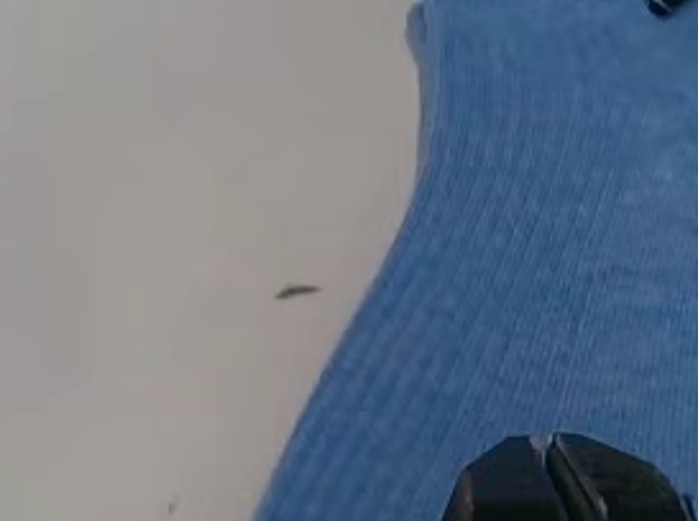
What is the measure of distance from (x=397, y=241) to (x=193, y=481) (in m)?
0.048

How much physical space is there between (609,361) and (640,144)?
0.049 metres

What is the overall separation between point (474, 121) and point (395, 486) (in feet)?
0.257

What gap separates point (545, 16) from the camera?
0.646ft

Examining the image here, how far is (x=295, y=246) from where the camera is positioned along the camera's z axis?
0.568 feet

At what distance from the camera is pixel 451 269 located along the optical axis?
147 mm

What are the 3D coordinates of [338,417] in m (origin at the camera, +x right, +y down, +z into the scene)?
(-0.001, 0.020, 0.127)

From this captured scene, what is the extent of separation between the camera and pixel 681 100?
0.177 meters

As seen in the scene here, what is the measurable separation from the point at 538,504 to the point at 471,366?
0.197ft

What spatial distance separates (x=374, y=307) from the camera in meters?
0.144

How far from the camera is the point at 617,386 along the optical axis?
129 millimetres

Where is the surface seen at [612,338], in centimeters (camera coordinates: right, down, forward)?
(3.6, 1.1, 13.6)

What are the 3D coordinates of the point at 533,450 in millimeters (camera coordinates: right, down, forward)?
(16, 16, 85)

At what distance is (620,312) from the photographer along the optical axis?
13.9 centimetres

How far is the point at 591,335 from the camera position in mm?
136

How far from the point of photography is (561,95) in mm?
181
